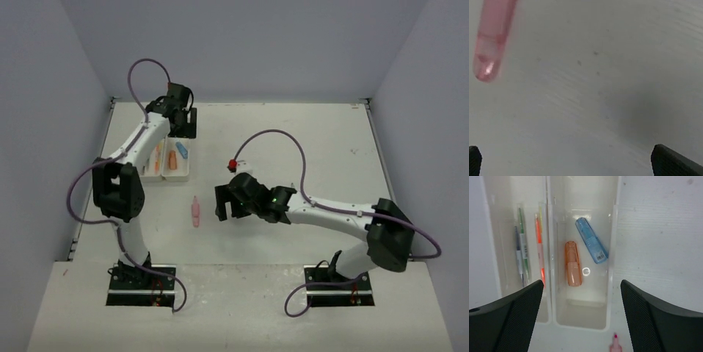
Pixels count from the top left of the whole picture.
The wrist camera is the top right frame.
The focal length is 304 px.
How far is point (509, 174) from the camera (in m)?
0.28
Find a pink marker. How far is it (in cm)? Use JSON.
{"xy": [495, 22], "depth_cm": 25.3}
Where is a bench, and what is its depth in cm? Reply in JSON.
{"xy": [663, 37], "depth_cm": 22.4}
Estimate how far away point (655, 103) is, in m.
0.23
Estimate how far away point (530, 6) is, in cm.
25.3
